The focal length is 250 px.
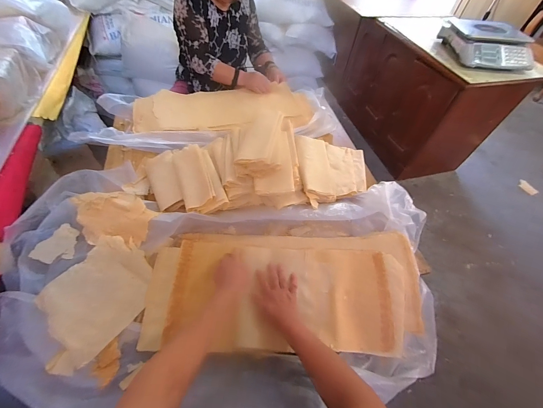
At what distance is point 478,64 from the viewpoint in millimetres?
1209

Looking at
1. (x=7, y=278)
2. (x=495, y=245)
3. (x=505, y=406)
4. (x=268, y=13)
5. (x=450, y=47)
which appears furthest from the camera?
(x=268, y=13)

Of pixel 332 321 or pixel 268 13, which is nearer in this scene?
pixel 332 321

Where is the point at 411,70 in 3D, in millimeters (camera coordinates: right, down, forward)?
(803, -760, 1434)

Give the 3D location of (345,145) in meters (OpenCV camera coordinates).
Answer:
(0.342, -0.273, 1.166)

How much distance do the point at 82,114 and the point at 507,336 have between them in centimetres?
241.4

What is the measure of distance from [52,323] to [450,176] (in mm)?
2145

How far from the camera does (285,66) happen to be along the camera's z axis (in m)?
2.12

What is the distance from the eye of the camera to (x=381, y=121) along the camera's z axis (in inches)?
67.95

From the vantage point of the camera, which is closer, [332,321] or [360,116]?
[332,321]

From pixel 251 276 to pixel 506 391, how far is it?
123.5cm

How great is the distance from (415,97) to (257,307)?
4.786 feet

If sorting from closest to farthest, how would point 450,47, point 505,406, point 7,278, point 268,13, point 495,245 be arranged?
point 7,278
point 505,406
point 450,47
point 495,245
point 268,13

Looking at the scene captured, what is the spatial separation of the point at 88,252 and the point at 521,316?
1.68 m

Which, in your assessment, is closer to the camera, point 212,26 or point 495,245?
point 212,26

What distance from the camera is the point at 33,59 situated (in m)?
0.97

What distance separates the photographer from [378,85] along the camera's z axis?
171.3cm

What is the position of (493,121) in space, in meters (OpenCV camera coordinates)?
(1.290, -0.477, 1.460)

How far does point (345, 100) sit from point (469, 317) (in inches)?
65.74

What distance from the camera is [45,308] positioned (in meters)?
0.58

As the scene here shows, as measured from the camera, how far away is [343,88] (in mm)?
2058

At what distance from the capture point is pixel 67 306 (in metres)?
0.59

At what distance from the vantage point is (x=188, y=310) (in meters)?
0.64
